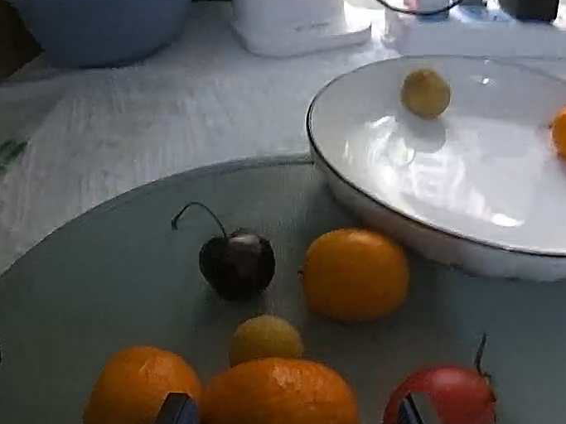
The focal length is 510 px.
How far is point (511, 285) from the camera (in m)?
0.19
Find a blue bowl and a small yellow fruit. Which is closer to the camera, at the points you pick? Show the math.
Blue bowl: at (106, 3), depth: about 29.9 cm
Small yellow fruit: at (263, 340), depth: about 15.4 cm
Compare the depths: 15.4 < 29.9
Closer to the camera: small yellow fruit
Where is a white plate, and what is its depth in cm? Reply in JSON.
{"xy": [470, 192], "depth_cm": 22.2}
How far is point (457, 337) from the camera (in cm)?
17.5
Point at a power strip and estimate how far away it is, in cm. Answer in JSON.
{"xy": [486, 19], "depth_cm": 33.1}
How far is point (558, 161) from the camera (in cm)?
23.5
